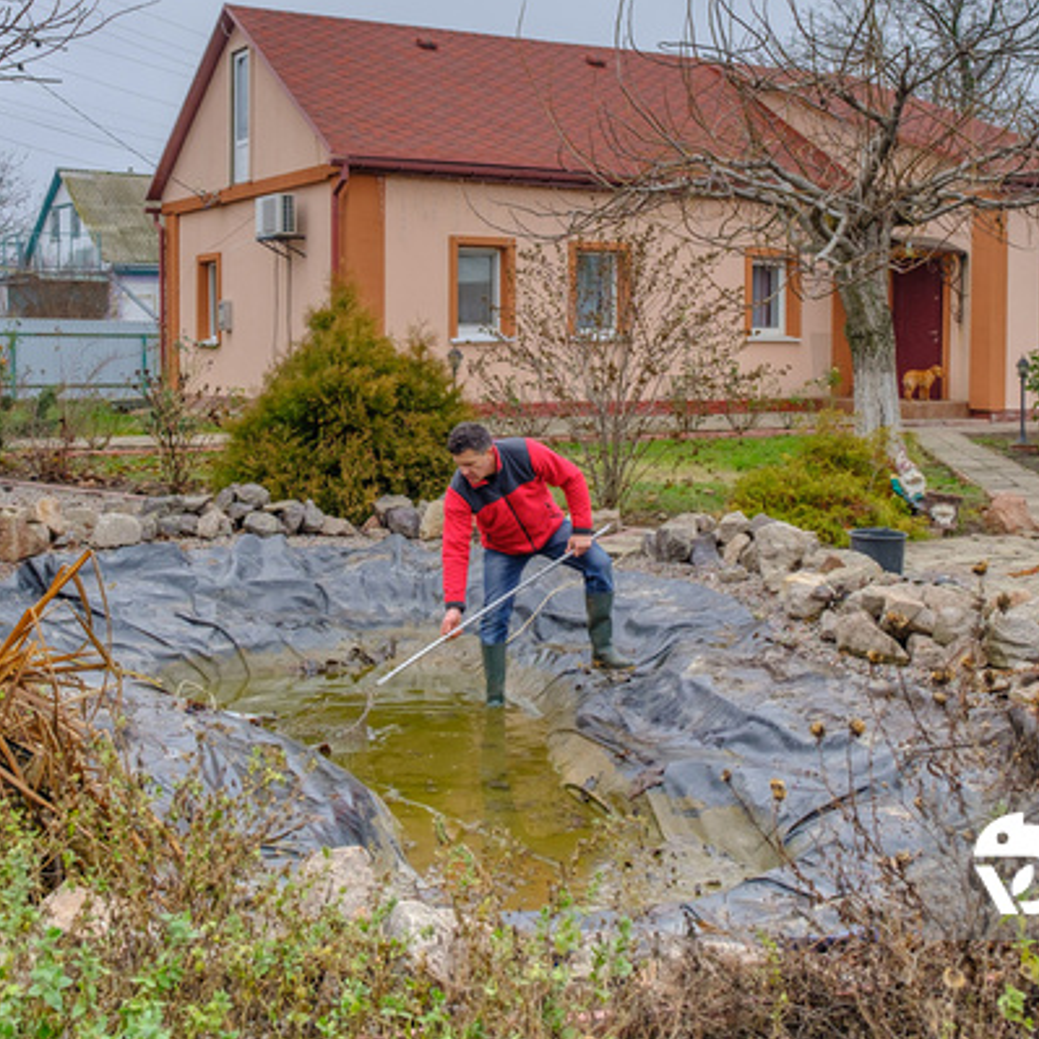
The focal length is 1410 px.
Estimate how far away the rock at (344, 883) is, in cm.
345.4
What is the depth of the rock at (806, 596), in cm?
711.7
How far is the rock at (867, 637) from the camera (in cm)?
621.9
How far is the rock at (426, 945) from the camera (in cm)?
311.3
